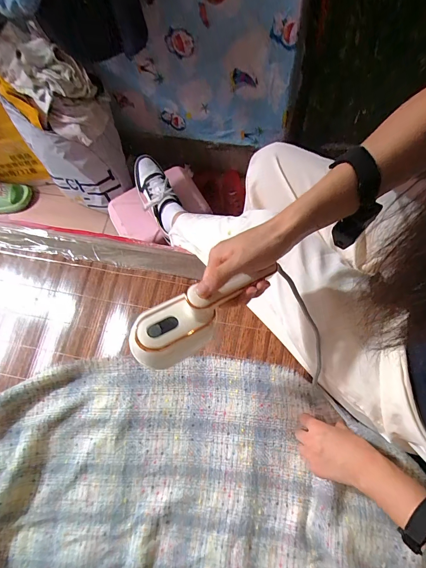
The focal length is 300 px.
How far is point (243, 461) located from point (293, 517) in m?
0.12

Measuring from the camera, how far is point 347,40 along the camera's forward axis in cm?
80.7

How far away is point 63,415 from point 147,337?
32.6 centimetres

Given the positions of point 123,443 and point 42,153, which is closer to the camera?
point 123,443

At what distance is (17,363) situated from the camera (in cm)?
60.2

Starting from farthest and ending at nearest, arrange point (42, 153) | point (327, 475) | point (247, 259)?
point (42, 153)
point (327, 475)
point (247, 259)

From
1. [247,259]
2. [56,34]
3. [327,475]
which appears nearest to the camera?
[247,259]

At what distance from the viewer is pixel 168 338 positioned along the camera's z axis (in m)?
0.36

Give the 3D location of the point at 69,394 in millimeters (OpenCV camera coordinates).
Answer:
(-267, 215, 555)

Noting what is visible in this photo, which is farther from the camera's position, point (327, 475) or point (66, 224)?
point (66, 224)

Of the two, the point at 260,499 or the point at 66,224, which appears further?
the point at 66,224

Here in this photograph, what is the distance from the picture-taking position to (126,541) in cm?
44.0

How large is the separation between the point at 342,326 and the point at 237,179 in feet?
2.79

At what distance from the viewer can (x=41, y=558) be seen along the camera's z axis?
1.450 feet

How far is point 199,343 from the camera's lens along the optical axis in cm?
39.4

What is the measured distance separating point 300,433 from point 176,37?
1.01m

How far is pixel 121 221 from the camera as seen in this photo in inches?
40.63

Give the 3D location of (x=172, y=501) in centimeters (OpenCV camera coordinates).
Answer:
(-6.9, 37.3, 45.9)

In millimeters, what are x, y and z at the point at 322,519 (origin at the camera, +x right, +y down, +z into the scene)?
(169, 365, 396)

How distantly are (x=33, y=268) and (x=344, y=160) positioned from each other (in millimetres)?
620

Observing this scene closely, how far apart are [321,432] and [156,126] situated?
1.09 m

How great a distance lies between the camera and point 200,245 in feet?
2.21

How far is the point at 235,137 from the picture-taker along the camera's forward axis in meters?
1.07
